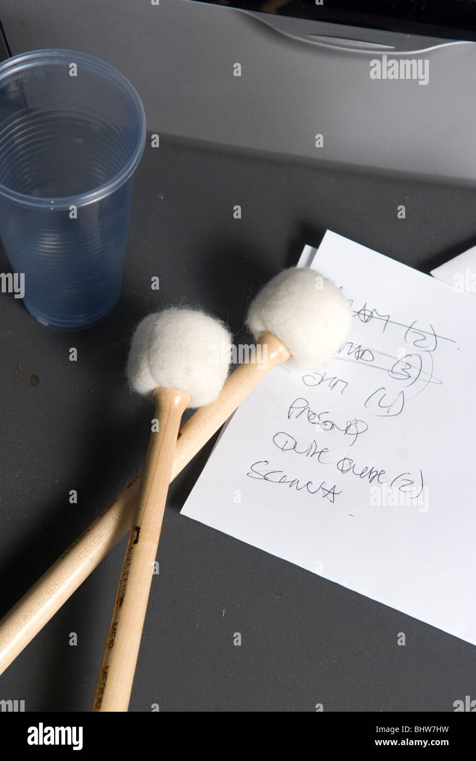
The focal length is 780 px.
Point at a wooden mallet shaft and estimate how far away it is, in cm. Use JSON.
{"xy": [140, 557], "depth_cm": 34.5}
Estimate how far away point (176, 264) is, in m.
0.45
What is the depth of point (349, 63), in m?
0.41
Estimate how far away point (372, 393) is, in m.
0.43
